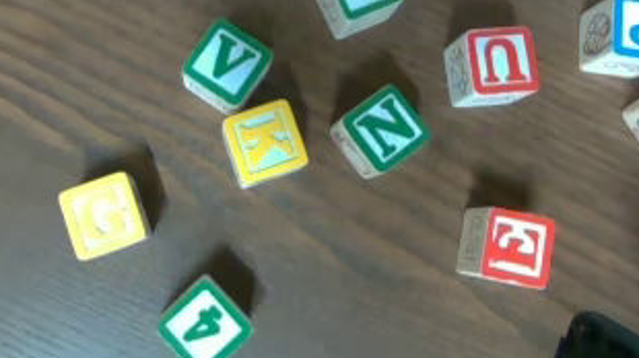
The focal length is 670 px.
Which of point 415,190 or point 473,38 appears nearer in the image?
point 473,38

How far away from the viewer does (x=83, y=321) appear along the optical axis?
11.73 inches

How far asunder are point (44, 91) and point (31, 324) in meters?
0.107

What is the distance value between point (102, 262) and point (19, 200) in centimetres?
4.8

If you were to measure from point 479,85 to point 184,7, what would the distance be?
0.467 feet

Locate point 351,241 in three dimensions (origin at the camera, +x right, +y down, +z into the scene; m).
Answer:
(0.013, 0.029, 0.320)

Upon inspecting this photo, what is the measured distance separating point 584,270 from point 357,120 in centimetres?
13.3

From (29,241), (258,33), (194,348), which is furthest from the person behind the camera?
(258,33)

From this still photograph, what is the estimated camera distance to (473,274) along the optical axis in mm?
308

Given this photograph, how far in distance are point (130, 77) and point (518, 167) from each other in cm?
19.1

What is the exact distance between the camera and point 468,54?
30.6 cm

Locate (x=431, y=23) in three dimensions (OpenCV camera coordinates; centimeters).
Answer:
(5.4, -7.7, 33.6)

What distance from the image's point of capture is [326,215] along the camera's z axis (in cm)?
31.9

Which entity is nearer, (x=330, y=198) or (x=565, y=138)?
(x=330, y=198)

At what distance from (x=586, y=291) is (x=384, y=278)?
95mm

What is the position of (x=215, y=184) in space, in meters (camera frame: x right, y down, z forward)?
(-0.049, 0.002, 0.312)

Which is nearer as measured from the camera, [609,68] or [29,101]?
[29,101]

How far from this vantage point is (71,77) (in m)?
0.305

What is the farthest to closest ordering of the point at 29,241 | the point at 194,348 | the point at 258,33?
1. the point at 258,33
2. the point at 29,241
3. the point at 194,348

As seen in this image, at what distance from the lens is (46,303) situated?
29.6cm

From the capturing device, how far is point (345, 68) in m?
0.327

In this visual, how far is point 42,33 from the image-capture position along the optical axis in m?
0.305

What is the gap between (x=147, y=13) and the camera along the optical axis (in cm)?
31.4
